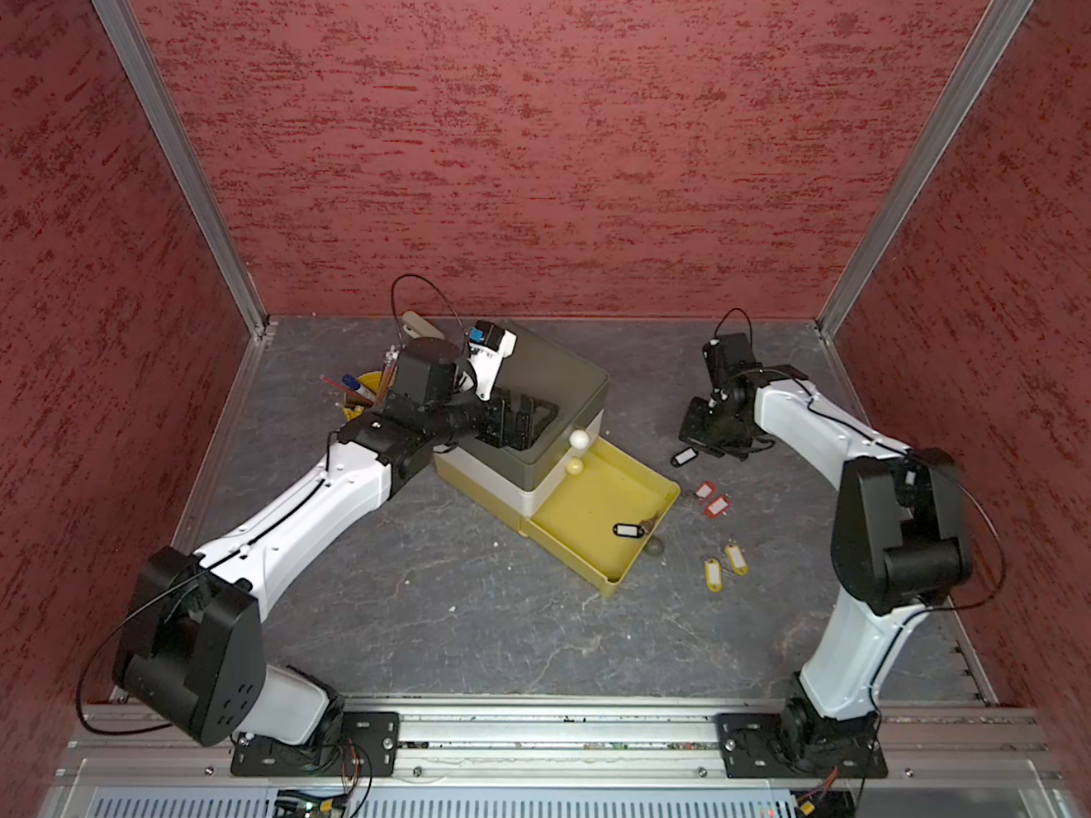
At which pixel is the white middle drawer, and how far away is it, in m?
(483, 471), 0.847 m
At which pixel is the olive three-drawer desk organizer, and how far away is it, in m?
(513, 483), 0.828 m
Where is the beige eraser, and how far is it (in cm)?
(413, 324), 118.4 cm
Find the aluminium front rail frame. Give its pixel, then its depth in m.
(462, 765), 0.744 m
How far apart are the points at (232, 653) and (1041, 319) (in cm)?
98.2
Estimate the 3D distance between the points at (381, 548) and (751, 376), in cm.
59.6
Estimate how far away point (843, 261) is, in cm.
116.4
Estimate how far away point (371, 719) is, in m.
0.769
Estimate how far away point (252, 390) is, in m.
1.147
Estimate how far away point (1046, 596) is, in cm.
75.9
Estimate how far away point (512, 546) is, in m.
0.928
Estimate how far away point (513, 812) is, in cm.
71.5
